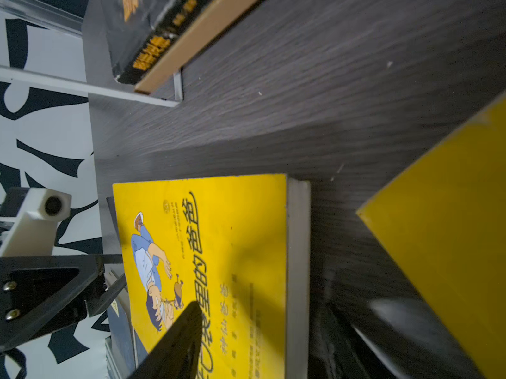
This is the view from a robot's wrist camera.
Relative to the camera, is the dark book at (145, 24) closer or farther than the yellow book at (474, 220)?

Farther.

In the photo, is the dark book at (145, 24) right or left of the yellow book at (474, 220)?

Left.

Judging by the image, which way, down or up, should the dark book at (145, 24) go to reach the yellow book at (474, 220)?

Down.

